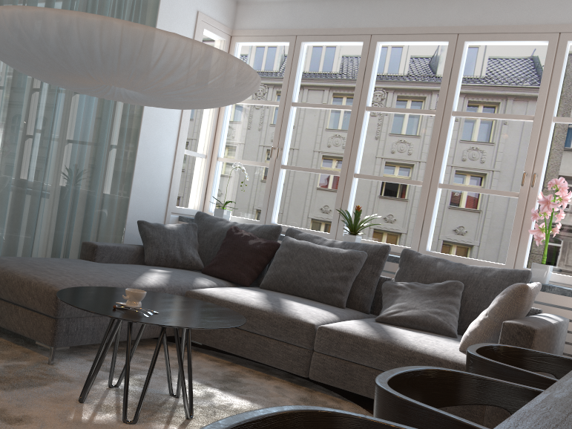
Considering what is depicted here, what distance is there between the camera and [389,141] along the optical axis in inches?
2500

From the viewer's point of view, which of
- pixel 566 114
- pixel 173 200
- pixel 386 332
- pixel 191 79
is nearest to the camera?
pixel 191 79

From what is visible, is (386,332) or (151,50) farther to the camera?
(386,332)

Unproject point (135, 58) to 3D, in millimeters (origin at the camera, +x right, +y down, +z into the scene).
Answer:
(-645, -667, 2825)

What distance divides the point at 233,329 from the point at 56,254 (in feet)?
5.21

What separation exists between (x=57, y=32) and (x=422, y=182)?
303 cm

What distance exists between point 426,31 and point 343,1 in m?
0.79

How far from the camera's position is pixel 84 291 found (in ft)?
9.69

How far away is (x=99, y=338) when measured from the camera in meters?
3.54

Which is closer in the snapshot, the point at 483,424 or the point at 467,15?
the point at 483,424

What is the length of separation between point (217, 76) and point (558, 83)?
8.56ft

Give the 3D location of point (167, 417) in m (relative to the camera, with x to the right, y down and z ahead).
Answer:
(-0.52, 0.89, 2.80)

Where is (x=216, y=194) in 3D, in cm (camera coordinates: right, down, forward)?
(-461, -128, 4324)

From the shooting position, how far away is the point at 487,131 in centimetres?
5881

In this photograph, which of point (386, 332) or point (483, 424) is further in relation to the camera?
point (386, 332)

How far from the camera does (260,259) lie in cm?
467

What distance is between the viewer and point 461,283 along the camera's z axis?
13.2ft

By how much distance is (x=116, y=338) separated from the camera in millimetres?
2997

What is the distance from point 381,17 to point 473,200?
55.8 meters

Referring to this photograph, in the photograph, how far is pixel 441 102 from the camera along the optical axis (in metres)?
4.95

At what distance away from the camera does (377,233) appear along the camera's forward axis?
63.0 metres

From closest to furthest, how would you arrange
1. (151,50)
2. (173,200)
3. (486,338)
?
1. (151,50)
2. (486,338)
3. (173,200)

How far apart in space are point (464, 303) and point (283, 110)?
244cm
